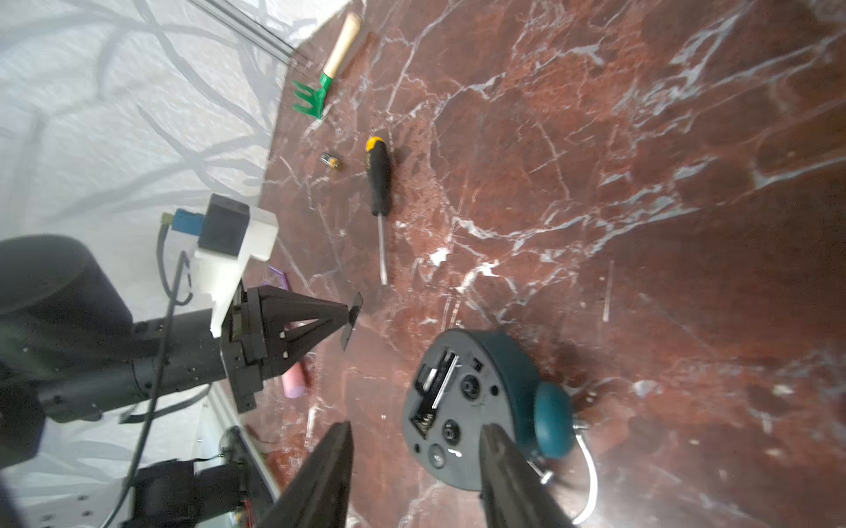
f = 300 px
1. How far does the hand have to reach forward to get level with the screwdriver (centimeters)? No need to be exact. Return JSON.
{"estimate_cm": 28}
2. To point my fingers straight at the screwdriver, up or down in my image? Return JSON.
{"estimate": "up"}
3. Is the screwdriver left or right of the robot hand? Return JSON.
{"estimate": "left"}
